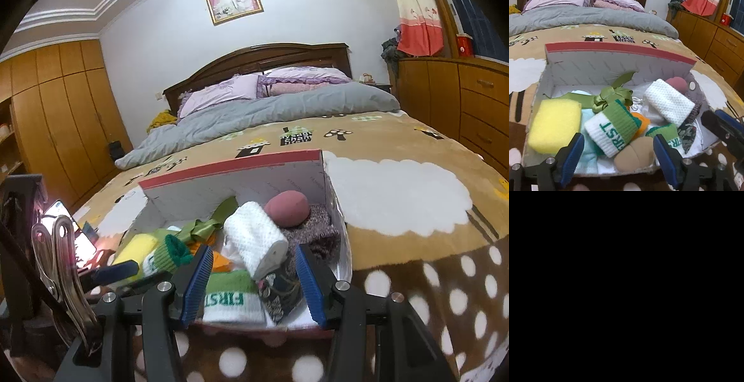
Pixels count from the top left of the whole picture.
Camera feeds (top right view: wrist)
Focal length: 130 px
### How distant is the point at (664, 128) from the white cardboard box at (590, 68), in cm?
15.0 cm.

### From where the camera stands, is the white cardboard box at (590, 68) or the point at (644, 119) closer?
The point at (644, 119).

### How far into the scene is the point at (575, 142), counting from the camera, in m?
0.091 m.

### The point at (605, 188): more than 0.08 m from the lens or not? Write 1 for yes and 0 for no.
1

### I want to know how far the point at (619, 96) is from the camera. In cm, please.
17.7 cm.

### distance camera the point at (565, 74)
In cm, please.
20.1 cm.

